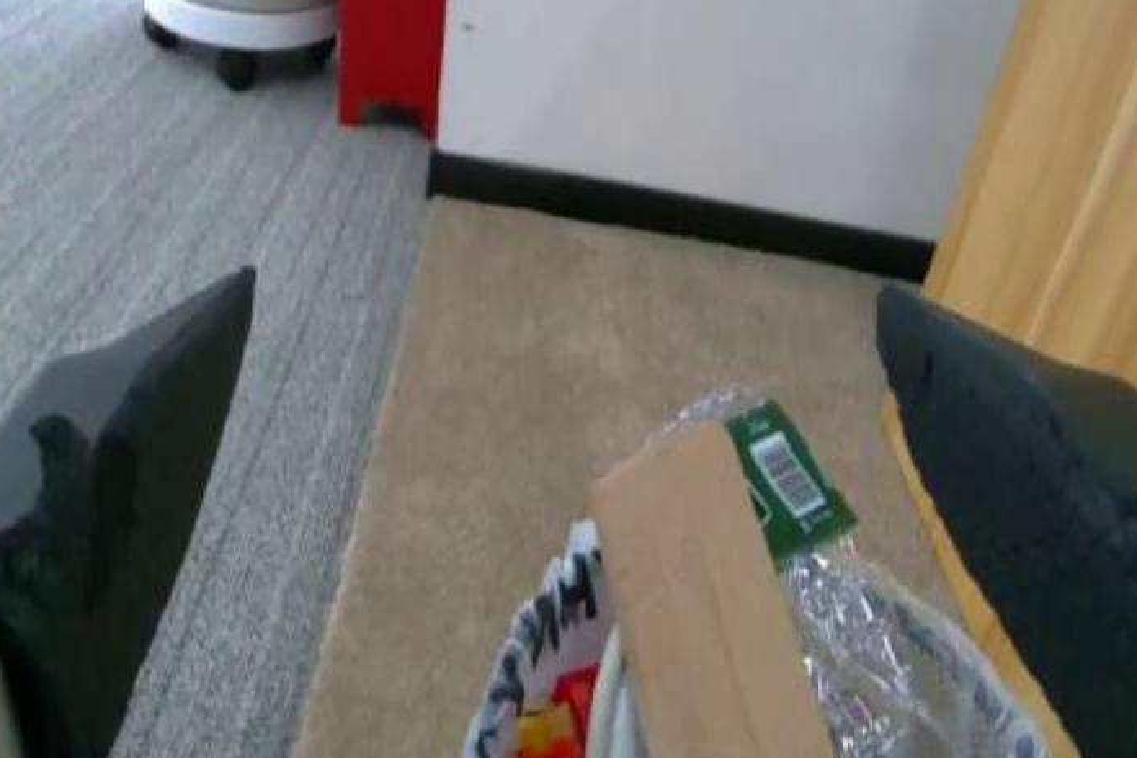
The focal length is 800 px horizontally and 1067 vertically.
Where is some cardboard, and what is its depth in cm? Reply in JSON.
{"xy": [726, 698], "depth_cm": 27.2}
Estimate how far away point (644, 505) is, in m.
0.30
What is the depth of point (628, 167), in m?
1.10
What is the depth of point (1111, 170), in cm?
60.9
